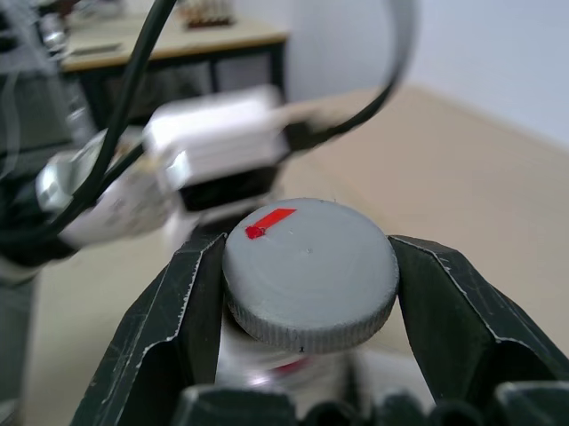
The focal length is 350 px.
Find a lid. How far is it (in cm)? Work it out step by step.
Position in the image: (310, 270)
Edge pixels: (224, 276), (398, 276)
Apparent size = 398 - 224 = 174 px
True size: about 4.4 cm
Distance = focal length * true size / apparent size = 350 * 4.4 / 174 = 8.9 cm
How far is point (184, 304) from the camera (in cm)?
6.3
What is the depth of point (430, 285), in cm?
7.7
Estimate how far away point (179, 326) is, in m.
0.060
